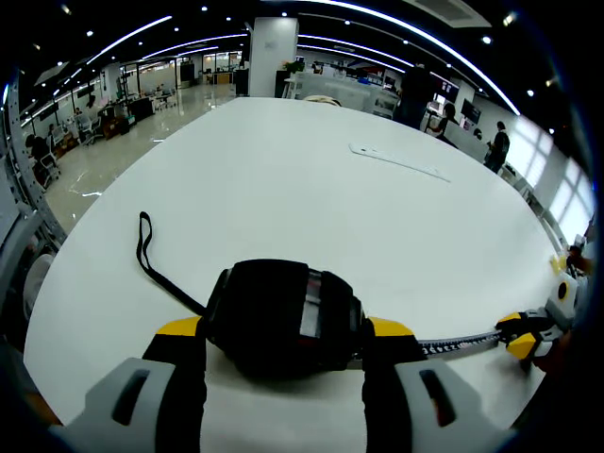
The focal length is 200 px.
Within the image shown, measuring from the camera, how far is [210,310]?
8.3cm

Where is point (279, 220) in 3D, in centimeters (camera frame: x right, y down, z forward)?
(-1.6, -1.0, 22.2)

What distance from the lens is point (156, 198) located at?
0.748 ft

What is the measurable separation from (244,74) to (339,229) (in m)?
5.647

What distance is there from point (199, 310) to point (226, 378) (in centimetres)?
5.9

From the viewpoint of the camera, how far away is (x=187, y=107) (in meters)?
3.485

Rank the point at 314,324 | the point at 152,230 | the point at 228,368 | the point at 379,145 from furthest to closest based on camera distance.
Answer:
the point at 379,145
the point at 152,230
the point at 228,368
the point at 314,324

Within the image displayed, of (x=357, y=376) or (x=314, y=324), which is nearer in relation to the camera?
(x=314, y=324)

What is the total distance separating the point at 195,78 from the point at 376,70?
5379 millimetres

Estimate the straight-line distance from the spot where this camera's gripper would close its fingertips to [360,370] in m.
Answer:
0.070

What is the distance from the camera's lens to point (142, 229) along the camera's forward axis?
0.189 m

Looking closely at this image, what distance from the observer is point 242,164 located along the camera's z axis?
0.303m

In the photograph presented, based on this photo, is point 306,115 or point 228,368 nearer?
point 228,368

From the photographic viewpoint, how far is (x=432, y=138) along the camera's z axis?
2.567 ft

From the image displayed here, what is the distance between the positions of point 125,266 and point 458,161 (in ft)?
3.329

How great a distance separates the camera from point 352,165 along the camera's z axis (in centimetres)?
34.2

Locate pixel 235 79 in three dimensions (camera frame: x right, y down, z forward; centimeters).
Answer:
(-155.8, -400.2, 404.9)

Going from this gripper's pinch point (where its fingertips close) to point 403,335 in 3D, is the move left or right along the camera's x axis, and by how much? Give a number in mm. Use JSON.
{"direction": "right", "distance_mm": 51}

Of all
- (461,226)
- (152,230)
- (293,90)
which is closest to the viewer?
(152,230)

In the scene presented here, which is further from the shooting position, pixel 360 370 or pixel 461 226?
pixel 461 226

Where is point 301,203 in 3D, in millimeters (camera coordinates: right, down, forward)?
(10, -32, 247)

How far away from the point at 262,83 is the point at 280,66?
64.8cm

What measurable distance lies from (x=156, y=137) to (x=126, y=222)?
321.5 centimetres

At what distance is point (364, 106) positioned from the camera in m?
0.917

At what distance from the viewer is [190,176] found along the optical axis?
270 mm

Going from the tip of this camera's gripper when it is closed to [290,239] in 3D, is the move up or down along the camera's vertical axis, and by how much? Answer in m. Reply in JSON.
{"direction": "up", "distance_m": 0.048}

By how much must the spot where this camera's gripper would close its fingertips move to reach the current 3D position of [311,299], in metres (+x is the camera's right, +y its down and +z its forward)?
(0.004, -0.031, -0.041)
